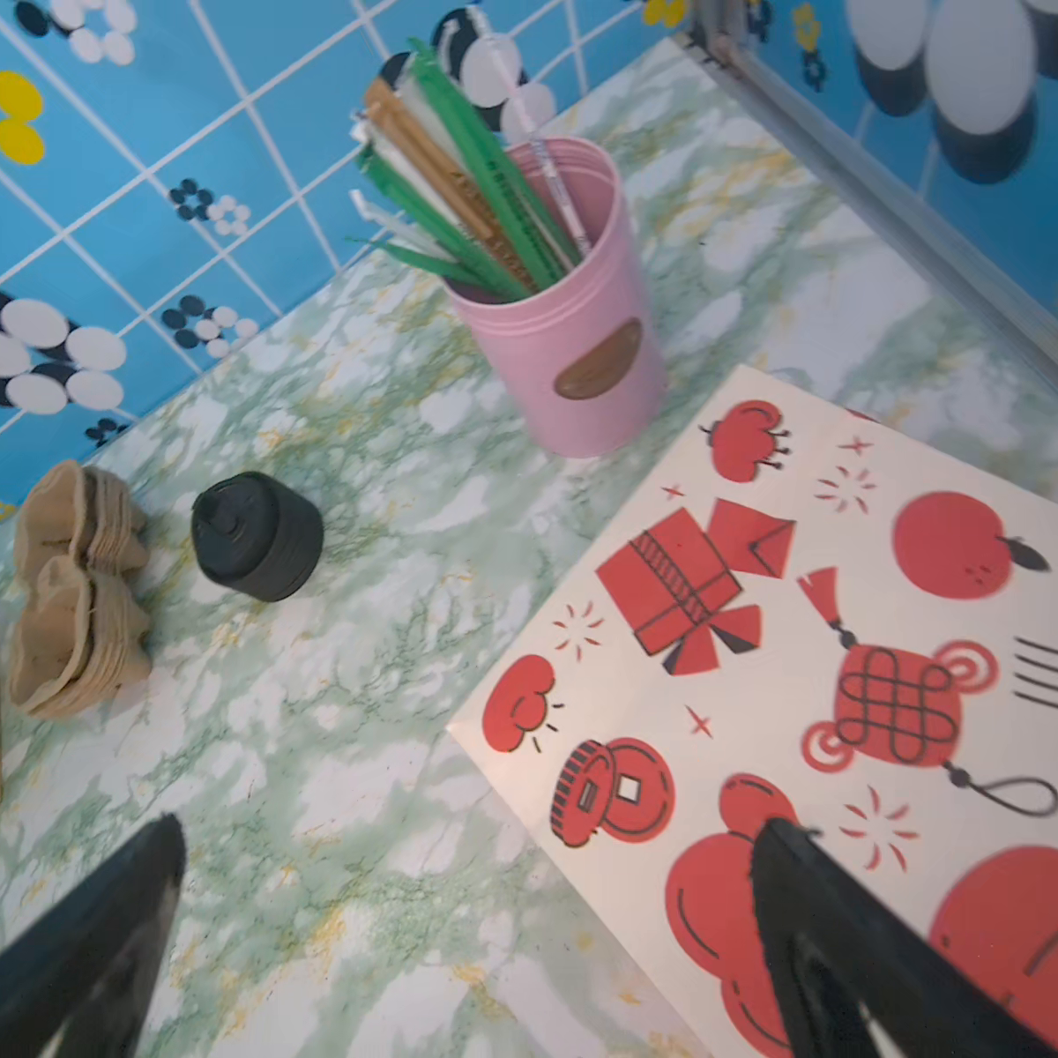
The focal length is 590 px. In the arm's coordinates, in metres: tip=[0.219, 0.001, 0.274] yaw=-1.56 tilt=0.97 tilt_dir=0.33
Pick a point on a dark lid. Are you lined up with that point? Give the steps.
Dark lid: pixel (235, 509)
Where the gripper would land if it went straight down: (630, 824)
Offset right in the picture ~ -0.284 m
Offset up in the picture ~ 0.203 m
Picture right, in the arm's axes = (cos(yaw), sin(yaw)) = (cos(-1.56), sin(-1.56)) = (0.011, -1.000)
Picture up, in the arm's axes = (-sin(yaw), cos(yaw)) = (1.000, 0.011)
Move = offset right * picture right + offset up * picture up = -0.284 * (0.011, -1.000) + 0.203 * (1.000, 0.011) = (0.200, 0.286) m
Goal = tip + move = (0.219, 0.001) + (0.200, 0.286) = (0.419, 0.287) m
Distance to move = sqrt(0.200**2 + 0.286**2) = 0.349 m
Lined up (within 0.02 m)? 0.349 >= 0.02, so no
